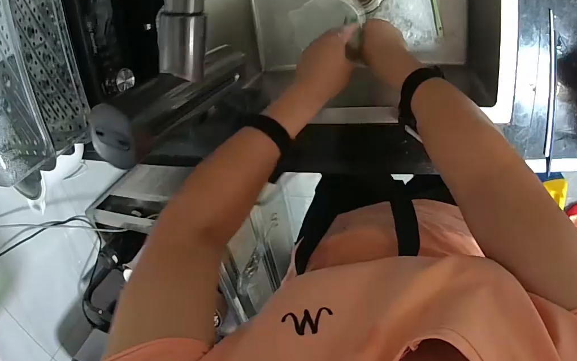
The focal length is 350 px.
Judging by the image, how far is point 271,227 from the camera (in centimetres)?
141.3

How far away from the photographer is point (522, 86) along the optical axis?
405 millimetres

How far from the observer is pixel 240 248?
1.192 metres

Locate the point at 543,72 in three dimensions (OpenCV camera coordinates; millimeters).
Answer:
(365, -142, 380)

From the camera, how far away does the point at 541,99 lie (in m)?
0.402

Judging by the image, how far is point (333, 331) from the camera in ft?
0.743

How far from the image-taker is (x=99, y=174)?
98.7 cm

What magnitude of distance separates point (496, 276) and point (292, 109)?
0.295 metres

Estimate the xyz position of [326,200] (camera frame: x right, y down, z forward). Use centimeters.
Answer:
(7.5, 3.9, 68.8)

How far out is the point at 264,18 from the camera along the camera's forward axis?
0.642m

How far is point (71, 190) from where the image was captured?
0.883 metres

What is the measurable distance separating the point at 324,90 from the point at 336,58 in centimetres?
5.3

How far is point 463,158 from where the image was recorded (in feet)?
1.058

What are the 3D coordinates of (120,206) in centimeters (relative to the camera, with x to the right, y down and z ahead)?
(-55.1, 9.8, 104.8)
